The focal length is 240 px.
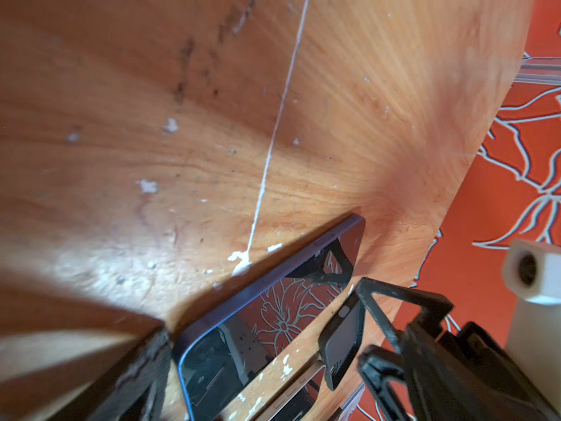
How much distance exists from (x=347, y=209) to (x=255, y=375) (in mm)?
113

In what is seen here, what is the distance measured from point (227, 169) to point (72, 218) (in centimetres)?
4.6

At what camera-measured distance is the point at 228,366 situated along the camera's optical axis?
0.118 meters

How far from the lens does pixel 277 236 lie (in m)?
0.125

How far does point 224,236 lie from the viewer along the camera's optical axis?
0.100m

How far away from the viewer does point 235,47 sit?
72 mm

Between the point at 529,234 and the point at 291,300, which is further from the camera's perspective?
the point at 529,234

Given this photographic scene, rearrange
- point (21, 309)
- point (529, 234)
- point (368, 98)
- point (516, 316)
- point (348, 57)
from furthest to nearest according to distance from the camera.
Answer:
point (529, 234), point (516, 316), point (368, 98), point (348, 57), point (21, 309)

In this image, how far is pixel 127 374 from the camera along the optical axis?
0.263 feet

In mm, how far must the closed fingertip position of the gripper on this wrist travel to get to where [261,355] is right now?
50

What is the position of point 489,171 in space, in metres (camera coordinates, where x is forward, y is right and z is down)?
(0.530, 0.475, -0.082)

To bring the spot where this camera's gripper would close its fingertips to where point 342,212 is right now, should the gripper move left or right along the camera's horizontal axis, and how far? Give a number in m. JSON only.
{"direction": "right", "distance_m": 0.045}

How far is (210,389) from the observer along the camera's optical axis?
0.376 feet

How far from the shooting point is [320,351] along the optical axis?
0.253 meters

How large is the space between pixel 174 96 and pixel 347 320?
252 mm

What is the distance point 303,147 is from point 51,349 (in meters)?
0.110

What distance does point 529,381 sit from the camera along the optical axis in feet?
0.474

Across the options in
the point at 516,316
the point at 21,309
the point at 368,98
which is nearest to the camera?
the point at 21,309

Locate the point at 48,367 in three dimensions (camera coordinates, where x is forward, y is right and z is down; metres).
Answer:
(0.072, -0.069, 0.044)

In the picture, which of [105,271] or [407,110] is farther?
[407,110]

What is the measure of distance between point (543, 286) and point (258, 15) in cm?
19.0

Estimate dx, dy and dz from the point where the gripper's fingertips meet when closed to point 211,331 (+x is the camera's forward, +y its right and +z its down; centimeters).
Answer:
(0.7, -2.9, 0.0)

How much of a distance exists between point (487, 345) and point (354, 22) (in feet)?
0.727

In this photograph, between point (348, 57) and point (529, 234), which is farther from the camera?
point (529, 234)

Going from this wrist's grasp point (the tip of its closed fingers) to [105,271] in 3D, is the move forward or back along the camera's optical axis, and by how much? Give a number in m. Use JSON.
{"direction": "back", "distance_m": 0.023}

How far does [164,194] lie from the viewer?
0.075m

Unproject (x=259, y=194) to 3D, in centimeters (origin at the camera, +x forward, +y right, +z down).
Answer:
(10.4, -0.9, -0.7)
